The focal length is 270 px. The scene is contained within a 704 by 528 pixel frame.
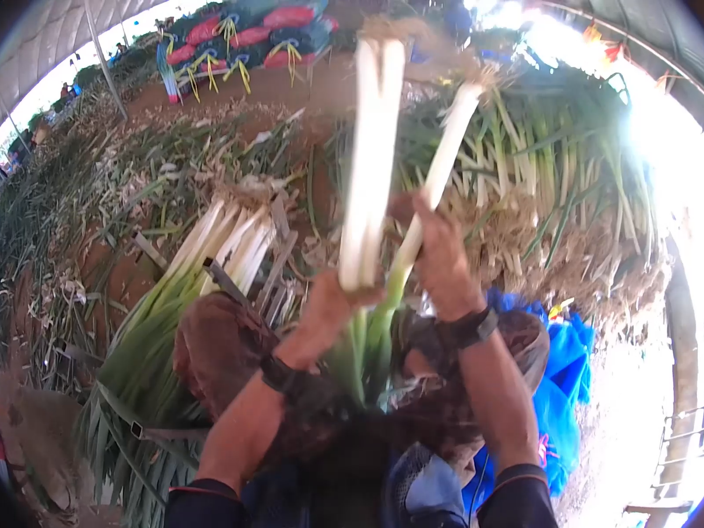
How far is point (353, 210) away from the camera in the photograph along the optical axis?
311mm

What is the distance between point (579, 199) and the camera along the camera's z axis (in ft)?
2.114

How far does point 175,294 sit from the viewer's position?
22.26 inches

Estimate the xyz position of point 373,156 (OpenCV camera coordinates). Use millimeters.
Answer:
(24, -121, 286)

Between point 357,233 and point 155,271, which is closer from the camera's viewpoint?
point 357,233

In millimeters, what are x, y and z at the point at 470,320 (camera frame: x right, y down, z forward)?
(135, 64, 282)

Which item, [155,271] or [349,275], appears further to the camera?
[155,271]

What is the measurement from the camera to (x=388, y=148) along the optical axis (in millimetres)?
283

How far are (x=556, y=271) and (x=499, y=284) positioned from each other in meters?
0.229

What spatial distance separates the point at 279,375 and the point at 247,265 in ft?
1.510

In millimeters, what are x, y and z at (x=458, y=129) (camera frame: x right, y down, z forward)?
(138, -178, 304)

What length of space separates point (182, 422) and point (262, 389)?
0.302 metres

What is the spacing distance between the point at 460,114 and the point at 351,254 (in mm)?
237

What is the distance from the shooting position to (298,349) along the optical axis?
314 mm

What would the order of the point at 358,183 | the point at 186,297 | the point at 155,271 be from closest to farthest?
the point at 358,183 < the point at 186,297 < the point at 155,271

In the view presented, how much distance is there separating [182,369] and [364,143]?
0.458 m

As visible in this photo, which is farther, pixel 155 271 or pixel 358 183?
pixel 155 271

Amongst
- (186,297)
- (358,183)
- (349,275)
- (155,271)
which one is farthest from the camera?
(155,271)

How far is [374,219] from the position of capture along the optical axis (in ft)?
1.042

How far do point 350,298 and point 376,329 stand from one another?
0.442 feet

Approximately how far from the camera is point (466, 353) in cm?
28.2

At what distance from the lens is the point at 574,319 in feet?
2.665

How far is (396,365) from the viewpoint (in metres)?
0.773
